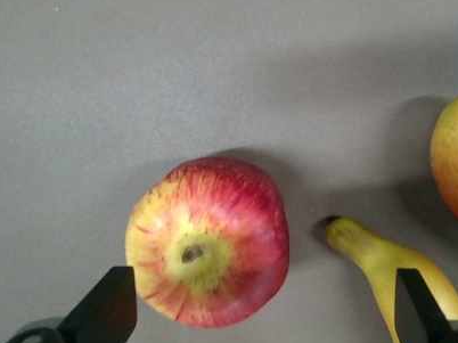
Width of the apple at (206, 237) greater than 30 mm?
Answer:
yes
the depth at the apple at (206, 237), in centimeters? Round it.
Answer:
17 cm
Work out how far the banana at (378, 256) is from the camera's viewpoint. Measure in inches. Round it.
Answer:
8 in
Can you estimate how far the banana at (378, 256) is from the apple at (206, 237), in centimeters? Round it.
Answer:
9 cm
